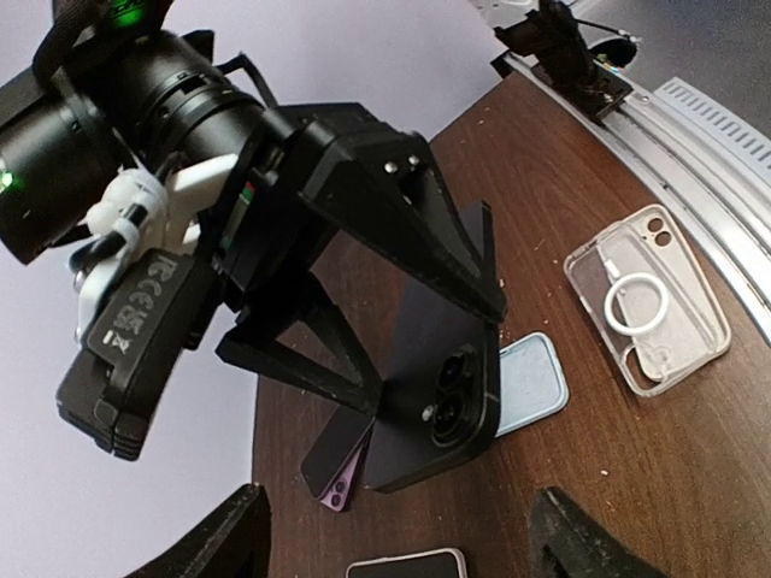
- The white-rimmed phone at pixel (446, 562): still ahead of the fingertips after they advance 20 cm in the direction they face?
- No
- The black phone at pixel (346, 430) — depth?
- 47.3 cm
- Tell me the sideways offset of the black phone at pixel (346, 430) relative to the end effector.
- Left by 6.4 cm
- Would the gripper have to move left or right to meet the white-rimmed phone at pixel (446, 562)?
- Right
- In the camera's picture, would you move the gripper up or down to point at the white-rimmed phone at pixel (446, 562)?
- Down
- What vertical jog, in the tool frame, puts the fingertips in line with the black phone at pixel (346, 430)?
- Down by 25.0 cm
